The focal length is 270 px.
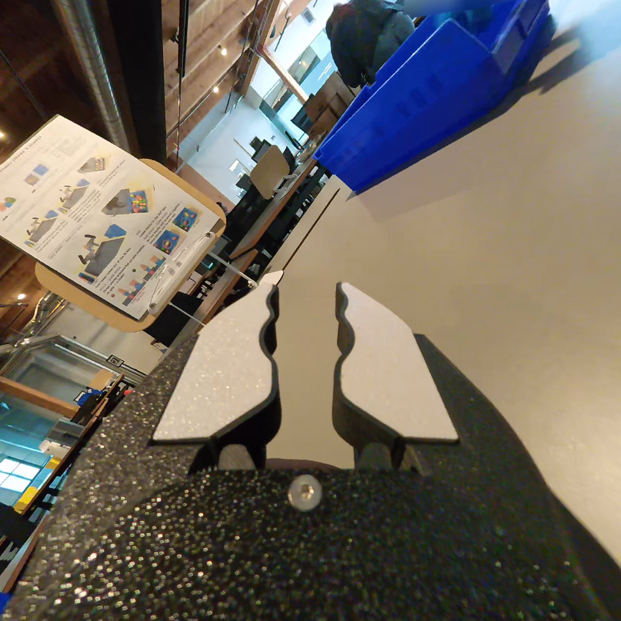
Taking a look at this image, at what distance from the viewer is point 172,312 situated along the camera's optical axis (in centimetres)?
295.4

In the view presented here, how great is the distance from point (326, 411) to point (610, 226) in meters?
0.204

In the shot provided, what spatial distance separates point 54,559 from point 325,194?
2.506 feet

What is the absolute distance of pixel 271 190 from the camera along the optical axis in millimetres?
2042

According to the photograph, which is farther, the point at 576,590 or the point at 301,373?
the point at 301,373

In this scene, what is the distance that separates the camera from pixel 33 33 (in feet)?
7.980

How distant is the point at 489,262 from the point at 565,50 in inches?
10.68

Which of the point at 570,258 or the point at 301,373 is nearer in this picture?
the point at 570,258

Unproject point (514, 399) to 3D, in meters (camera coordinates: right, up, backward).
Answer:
(0.095, -0.041, -0.126)

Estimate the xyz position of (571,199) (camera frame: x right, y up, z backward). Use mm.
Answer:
(159, 68, -166)

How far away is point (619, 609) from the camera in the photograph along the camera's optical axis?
3.06 inches

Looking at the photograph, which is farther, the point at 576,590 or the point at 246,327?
the point at 246,327

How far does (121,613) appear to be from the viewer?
0.122 ft

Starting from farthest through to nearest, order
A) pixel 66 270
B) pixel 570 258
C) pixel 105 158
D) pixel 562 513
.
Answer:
pixel 105 158
pixel 66 270
pixel 570 258
pixel 562 513

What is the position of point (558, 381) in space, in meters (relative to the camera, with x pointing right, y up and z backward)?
(0.108, -0.031, -0.118)

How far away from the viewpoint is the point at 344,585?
4.0 centimetres

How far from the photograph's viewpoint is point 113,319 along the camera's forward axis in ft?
1.771

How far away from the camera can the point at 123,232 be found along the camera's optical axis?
1.815 ft

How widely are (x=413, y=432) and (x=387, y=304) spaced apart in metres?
0.184

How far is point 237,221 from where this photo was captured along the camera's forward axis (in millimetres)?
2518

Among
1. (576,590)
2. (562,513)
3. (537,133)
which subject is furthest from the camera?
(537,133)

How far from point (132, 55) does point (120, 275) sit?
383.4 cm
